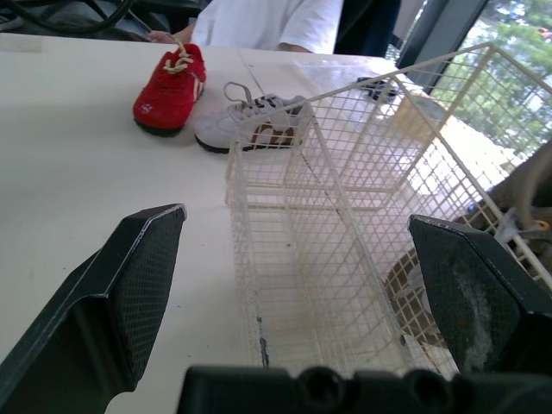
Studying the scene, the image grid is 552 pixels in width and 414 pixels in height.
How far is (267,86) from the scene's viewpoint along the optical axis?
577 mm

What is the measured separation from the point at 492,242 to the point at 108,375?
8.4 cm

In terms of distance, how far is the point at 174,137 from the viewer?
1.441ft

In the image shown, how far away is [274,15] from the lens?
81.5 cm

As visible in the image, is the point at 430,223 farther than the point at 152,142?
No

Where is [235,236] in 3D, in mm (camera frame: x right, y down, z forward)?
(-43, 30, 351)

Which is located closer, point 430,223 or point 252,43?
point 430,223

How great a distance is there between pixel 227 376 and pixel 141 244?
0.037 m

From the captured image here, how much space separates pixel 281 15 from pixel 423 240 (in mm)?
857

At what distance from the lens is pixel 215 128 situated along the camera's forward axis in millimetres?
441

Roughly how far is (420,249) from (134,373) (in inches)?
3.15

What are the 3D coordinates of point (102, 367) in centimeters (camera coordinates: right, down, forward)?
(-3.3, 3.0, 6.3)

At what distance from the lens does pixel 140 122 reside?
0.441 m

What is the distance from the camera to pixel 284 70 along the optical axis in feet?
2.121

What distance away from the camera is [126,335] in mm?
64

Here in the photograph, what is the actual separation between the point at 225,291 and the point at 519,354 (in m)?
0.266

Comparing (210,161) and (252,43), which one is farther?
(252,43)

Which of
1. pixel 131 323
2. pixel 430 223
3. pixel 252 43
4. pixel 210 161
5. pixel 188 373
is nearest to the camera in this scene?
pixel 188 373

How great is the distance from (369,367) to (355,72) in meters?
0.599

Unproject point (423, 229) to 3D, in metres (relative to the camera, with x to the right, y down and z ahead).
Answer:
(0.042, 0.006, 0.096)

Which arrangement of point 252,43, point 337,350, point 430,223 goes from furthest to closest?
point 252,43
point 337,350
point 430,223

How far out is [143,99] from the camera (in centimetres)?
43.7

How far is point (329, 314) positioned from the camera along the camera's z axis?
0.301 metres
